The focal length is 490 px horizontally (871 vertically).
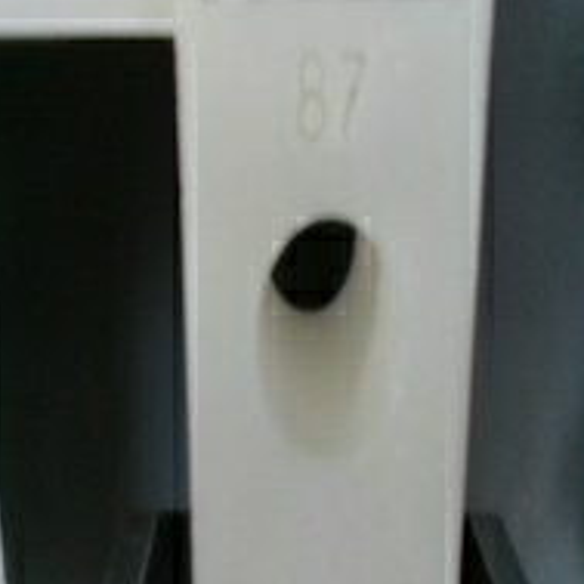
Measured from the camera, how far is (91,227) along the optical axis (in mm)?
99

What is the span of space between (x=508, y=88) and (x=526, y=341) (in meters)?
0.03

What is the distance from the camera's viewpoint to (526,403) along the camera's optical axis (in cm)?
10.6

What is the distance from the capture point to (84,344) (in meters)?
0.10

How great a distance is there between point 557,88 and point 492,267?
0.074 feet

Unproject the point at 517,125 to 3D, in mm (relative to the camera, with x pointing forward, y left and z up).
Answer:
(97, -44, 18)

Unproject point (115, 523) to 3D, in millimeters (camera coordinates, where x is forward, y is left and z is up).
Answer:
(109, 40, -29)

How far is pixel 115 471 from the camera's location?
107 mm

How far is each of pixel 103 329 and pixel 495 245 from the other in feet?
0.27

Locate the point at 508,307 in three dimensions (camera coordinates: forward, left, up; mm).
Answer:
(103, -45, -2)

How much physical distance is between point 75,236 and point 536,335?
0.315ft

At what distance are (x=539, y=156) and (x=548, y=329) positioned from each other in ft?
0.07

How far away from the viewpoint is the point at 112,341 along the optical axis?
103 millimetres

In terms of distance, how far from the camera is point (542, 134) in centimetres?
9.7

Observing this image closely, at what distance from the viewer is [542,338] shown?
0.10 metres

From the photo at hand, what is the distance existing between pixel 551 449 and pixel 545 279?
0.85 inches

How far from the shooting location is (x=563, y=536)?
0.362 feet

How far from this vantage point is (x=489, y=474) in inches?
4.26
